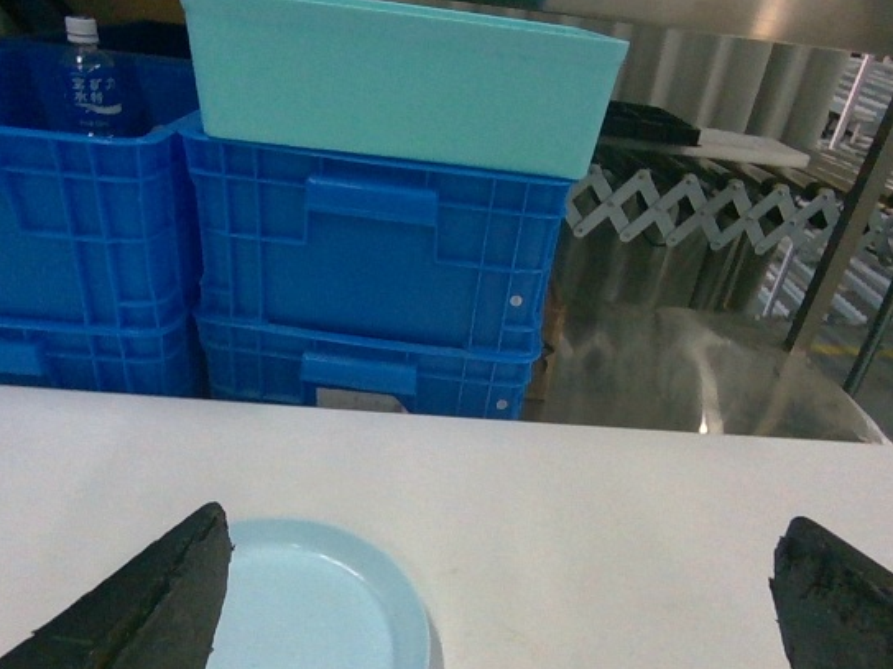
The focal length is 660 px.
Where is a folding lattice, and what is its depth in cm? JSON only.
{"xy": [698, 211], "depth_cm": 143.3}
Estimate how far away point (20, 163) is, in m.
0.47
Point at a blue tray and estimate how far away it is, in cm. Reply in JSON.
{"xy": [318, 646], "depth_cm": 36.6}
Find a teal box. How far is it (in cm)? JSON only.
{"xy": [400, 81], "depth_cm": 47.0}
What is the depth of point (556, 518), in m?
0.49
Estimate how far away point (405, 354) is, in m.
0.59
